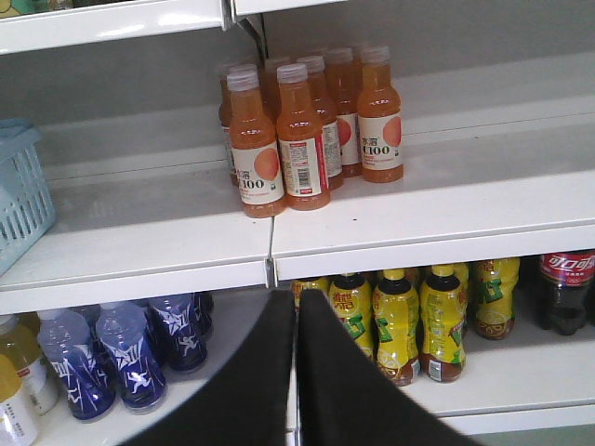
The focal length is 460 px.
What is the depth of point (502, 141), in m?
0.801
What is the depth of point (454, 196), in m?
0.642
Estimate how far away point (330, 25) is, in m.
0.775
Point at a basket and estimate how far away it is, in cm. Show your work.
Position in the image: (28, 213)
Opposite edges: (27, 122), (27, 249)
Apparent size = 249 - 122 = 127 px
Physical size ~ 18.1 cm
Depth = focal length * physical size / apparent size = 460 * 18.1 / 127 = 65.6 cm
